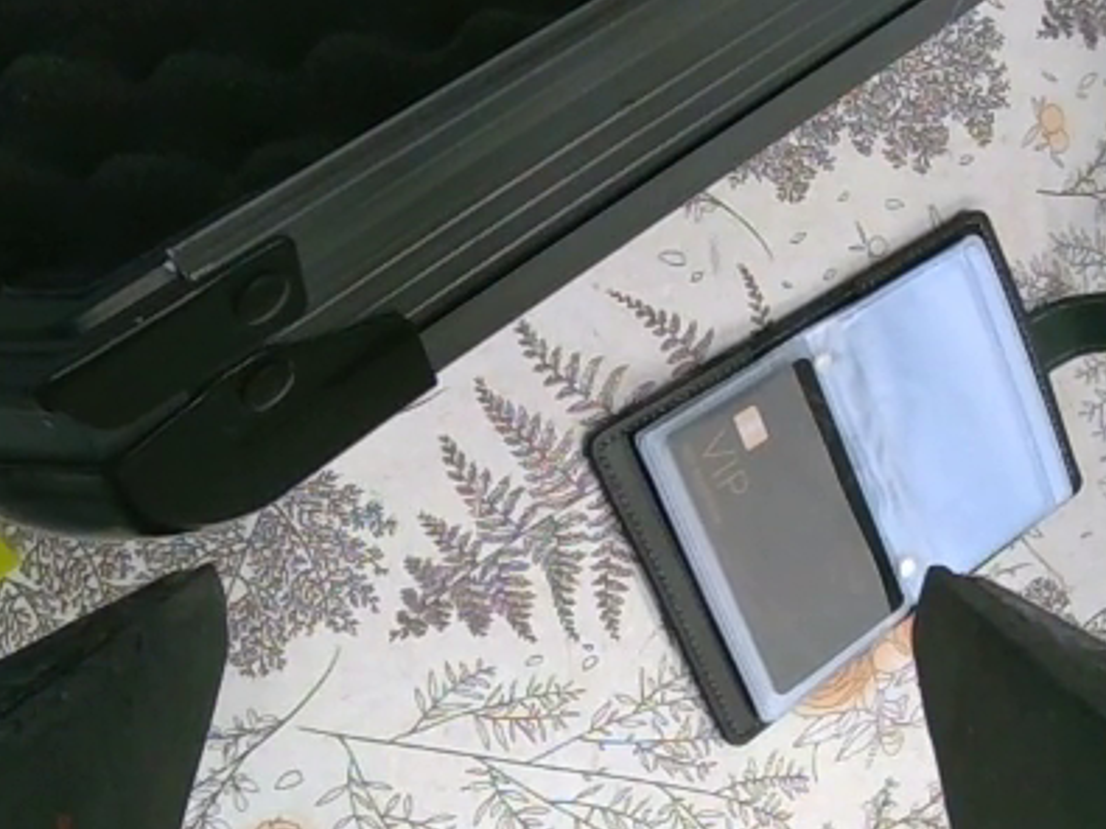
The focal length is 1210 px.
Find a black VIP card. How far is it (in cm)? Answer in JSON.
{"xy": [774, 491], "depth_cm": 34.7}
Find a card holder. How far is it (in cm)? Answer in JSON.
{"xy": [855, 452], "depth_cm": 36.1}
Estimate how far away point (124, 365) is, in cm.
10.9
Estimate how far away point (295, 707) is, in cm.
30.3
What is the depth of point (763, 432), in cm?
34.5
